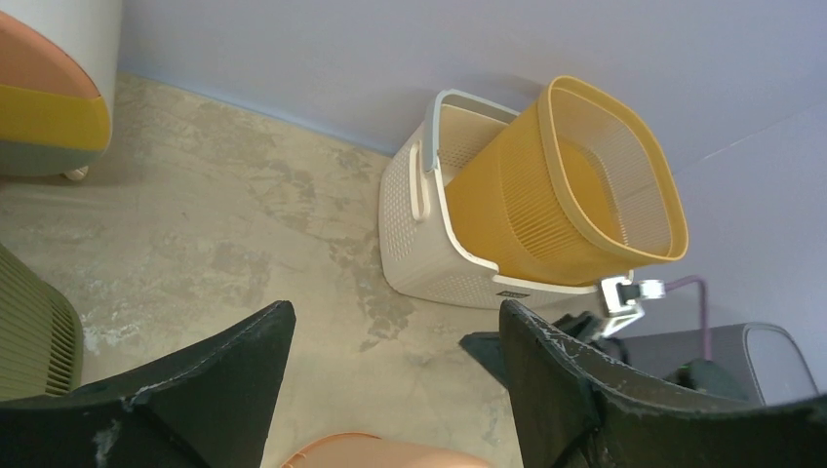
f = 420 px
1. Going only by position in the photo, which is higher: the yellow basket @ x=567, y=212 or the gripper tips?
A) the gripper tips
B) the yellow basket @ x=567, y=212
B)
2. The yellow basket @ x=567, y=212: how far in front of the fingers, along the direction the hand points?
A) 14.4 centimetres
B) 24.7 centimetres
B)
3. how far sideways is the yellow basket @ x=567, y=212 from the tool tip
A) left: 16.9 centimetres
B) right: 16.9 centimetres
B)
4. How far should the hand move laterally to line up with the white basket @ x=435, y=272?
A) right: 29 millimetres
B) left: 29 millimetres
A)
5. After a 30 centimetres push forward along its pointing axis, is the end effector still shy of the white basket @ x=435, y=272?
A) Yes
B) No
B)
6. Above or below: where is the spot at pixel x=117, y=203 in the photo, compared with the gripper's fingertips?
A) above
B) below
A)
